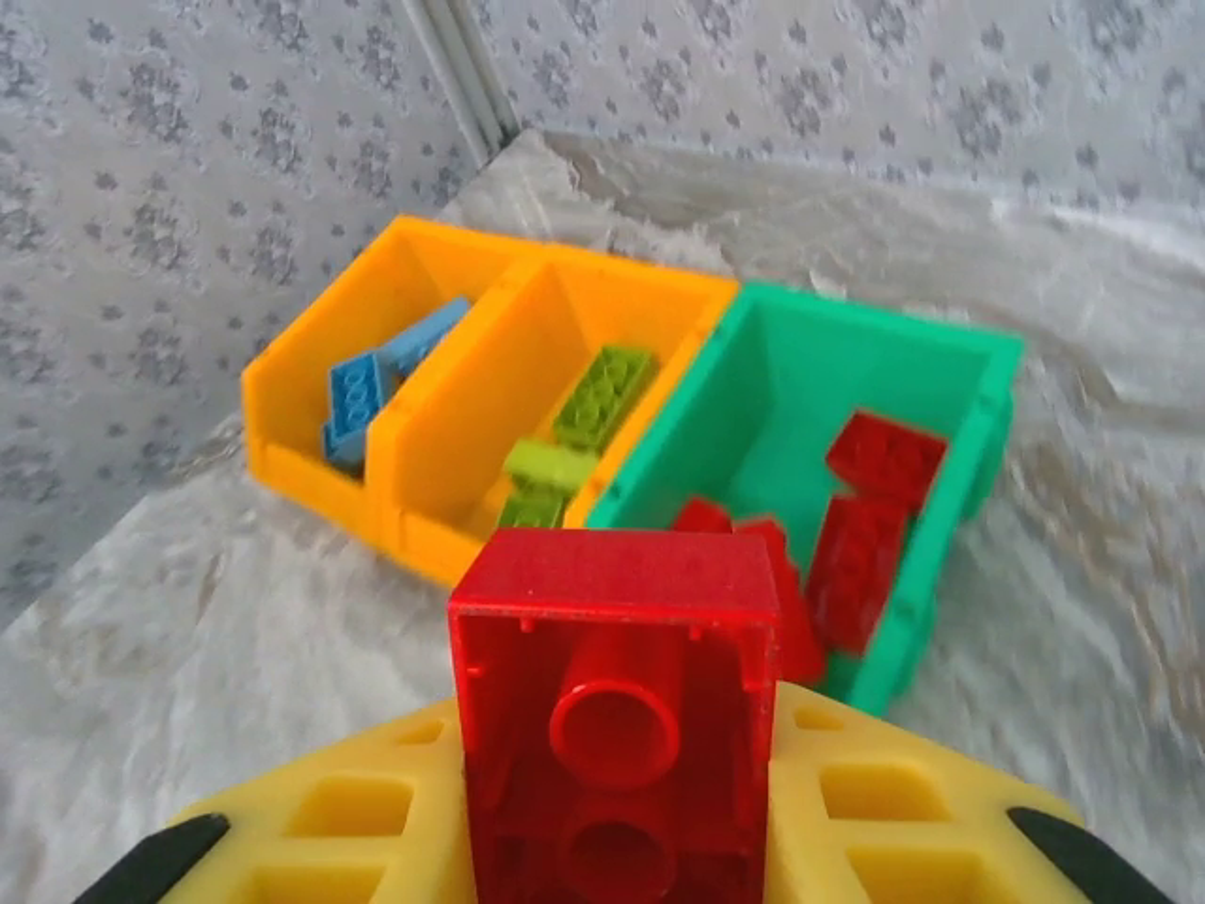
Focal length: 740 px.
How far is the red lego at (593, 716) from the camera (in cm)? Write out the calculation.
True span ≈ 3.0 cm
Edges: (460, 716), (771, 716)
Span in the image = 771 − 460 = 311 px
Depth = focal length × true span / span in the image = 740 × 3.0 / 311 = 7.1 cm
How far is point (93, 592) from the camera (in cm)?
45.6
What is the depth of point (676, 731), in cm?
7.3
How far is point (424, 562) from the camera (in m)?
0.353
